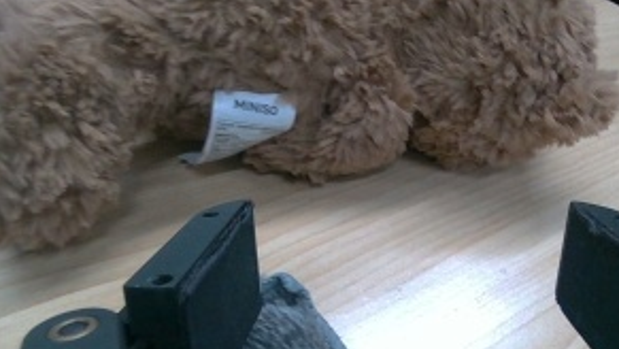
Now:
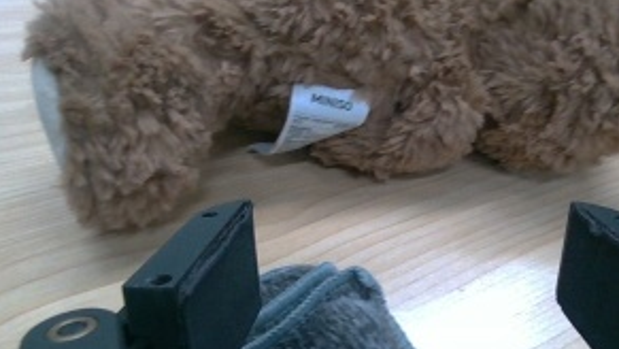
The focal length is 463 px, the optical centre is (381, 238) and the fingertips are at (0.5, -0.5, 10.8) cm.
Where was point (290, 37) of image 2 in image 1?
[205, 42]
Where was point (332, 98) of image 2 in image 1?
[256, 103]
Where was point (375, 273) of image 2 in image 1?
[308, 277]
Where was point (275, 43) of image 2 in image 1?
[190, 49]
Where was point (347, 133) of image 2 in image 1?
[278, 137]
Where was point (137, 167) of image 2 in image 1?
[45, 183]
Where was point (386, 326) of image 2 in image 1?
[313, 331]
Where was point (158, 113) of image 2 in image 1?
[66, 126]
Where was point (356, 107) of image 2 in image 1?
[282, 111]
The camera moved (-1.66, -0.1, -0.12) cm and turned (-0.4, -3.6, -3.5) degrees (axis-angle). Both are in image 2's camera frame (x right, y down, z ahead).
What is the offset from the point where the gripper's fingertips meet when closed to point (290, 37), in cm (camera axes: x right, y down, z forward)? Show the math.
Same point in image 1: (205, 42)
Lens distortion: small
Without the rotation = (205, 42) rotated by (0.4, 3.6, 3.5) degrees = (249, 33)
Parallax in x = 249 − 290 = -41 px
Pixels from centre = 249 − 381 = -132 px
Depth = (focal length × move right − pixels from centre × move ahead) ÷ parallax = (463 × (-1.66) − (-132) × (-0.12)) ÷ (-41) = (-768.58 − 15.84) ÷ (-41) = -784.42 ÷ (-41) = 19.1 cm
Right of the camera = (x − centre x) × depth ÷ focal length = (290 − 381) × 19.1 ÷ 463 = -3.8 cm
Down from the camera = (y − centre y) × depth ÷ focal length = (37 − 238) × 19.1 ÷ 463 = -8.3 cm
Offset = (right, down, depth) − fingertips = (-3.8, -8.3, 19.1) − (0.5, -0.5, 10.8) = (-4.3, -7.8, 8.3) cm
Would the fingertips close on that exact spot? no
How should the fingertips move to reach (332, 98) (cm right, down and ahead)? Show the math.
Same point in image 1: (256, 103)
Lens distortion: small
Without the rotation = (256, 103) rotated by (0.4, 3.6, 3.5) degrees = (295, 95)
Parallax in x = 295 − 332 = -37 px
Pixels from centre = 295 − 381 = -86 px
Depth = (focal length × move right − pixels from centre × move ahead) ÷ parallax = (463 × (-1.66) − (-86) × (-0.12)) ÷ (-37) = (-768.58 − 10.32) ÷ (-37) = -778.9 ÷ (-37) = 21.1 cm
Right of the camera = (x − centre x) × depth ÷ focal length = (332 − 381) × 21.1 ÷ 463 = -2.2 cm
Down from the camera = (y − centre y) × depth ÷ focal length = (98 − 238) × 21.1 ÷ 463 = -6.4 cm
Offset = (right, down, depth) − fingertips = (-2.2, -6.4, 21.1) − (0.5, -0.5, 10.8) = (-2.7, -5.9, 10.3) cm
Would the fingertips close on that exact spot? no
